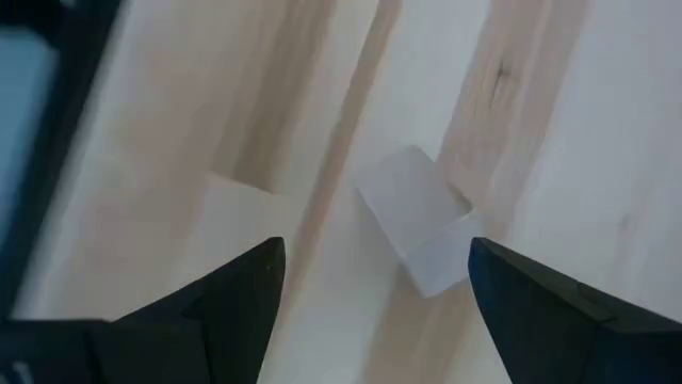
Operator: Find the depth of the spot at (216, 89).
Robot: Roughly 143 millimetres from the viewpoint.
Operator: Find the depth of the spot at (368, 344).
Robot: Roughly 145 millimetres from the viewpoint.
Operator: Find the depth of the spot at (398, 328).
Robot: Roughly 144 millimetres from the viewpoint.
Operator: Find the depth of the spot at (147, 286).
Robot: Roughly 145 millimetres from the viewpoint.
